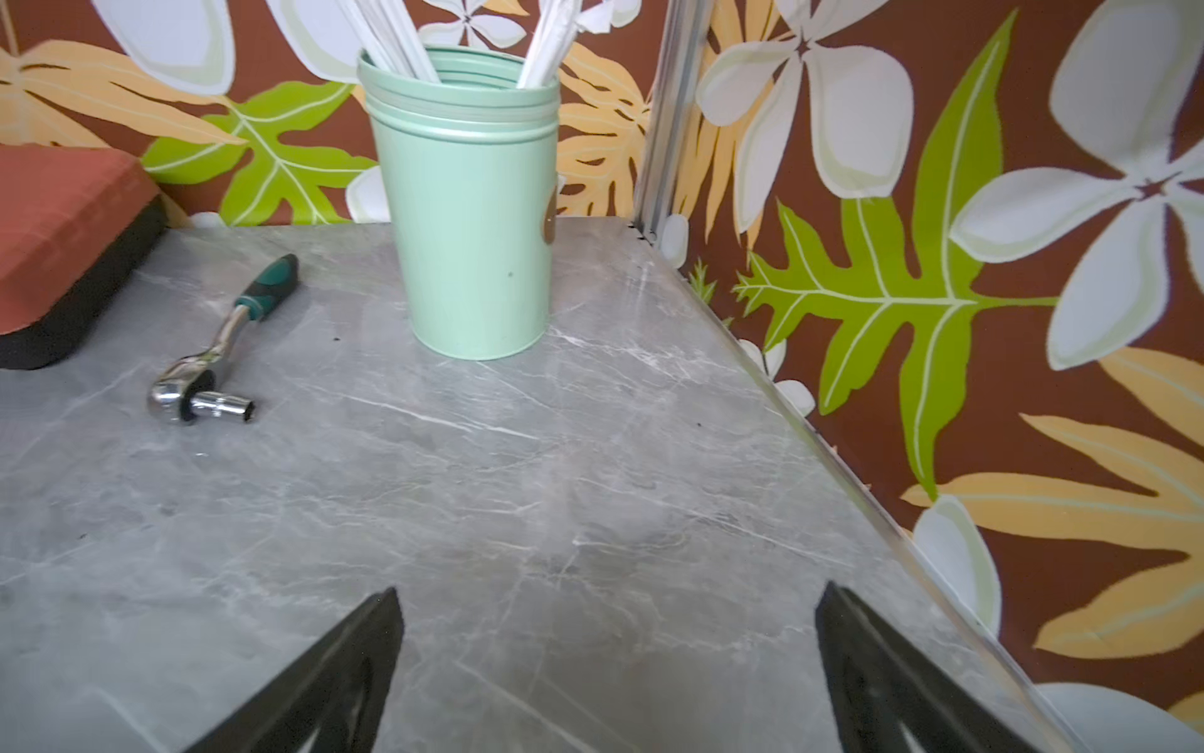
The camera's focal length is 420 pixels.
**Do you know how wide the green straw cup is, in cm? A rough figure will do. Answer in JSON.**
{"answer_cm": 10}

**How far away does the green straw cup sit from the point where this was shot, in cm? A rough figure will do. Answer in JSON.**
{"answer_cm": 21}

